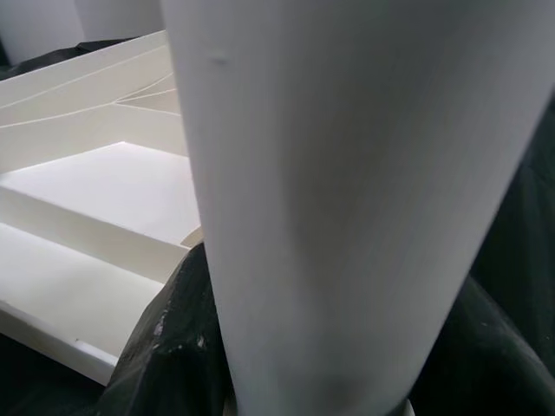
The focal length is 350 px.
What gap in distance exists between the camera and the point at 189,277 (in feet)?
0.211

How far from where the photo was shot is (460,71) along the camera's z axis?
0.044 m

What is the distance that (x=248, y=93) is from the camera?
0.167ft

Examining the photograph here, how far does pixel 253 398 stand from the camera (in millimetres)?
62

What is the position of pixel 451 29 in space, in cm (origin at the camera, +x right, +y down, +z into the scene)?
(2.1, -2.1, 4.1)

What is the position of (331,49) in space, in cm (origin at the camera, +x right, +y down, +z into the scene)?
(0.7, -2.0, 4.4)

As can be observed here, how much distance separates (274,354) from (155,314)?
2.2 cm

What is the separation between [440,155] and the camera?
0.163 feet

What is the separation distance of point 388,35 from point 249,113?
0.070ft

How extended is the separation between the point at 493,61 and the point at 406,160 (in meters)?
0.016

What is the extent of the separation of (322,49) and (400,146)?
0.66 inches

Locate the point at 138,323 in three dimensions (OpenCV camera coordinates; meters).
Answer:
(-0.025, 0.021, 0.062)

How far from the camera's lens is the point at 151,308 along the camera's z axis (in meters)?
0.063

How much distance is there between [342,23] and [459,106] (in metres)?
0.019

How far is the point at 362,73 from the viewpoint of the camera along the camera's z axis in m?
0.045

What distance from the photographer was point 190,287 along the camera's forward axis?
63 millimetres

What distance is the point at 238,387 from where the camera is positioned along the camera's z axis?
0.207 feet

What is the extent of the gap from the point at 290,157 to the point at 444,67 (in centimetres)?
2.3
